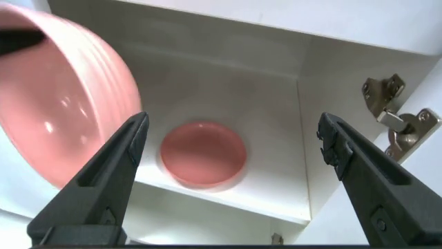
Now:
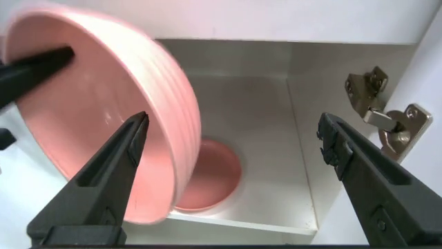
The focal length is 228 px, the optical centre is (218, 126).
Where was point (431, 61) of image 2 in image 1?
out of view
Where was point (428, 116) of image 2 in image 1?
[438, 120]
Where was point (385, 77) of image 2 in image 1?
[403, 84]
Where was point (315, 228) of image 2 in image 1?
[309, 219]
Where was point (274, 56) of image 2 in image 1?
[289, 55]
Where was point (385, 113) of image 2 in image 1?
[398, 115]
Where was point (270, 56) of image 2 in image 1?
[285, 55]
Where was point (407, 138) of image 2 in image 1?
[414, 140]
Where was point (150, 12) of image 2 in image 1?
out of view
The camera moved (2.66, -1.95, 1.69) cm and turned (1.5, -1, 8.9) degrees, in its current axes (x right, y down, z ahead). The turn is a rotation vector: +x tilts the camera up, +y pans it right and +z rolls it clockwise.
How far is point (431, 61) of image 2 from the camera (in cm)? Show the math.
Match in image 1: out of view, so can't triangulate
Depth ≈ 15.1 cm
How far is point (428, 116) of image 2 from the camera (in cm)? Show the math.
Match in image 1: (438, 120)
Lens distortion: small
Corrected for the turn = (438, 120) rotated by (-1.5, 1, -8.9) degrees = (442, 91)
Parallax in y = 91 - 116 = -25 px
Pixels from centre = 91 - 126 = -35 px
Depth = (focal length · move down - pixels from centre · move ahead) / parallax = (228 · (-1.95) - (-35) · 1.69) / (-25) = (-444.6 - (-59.15)) / (-25) = -385.45 / (-25) = 15.4 cm
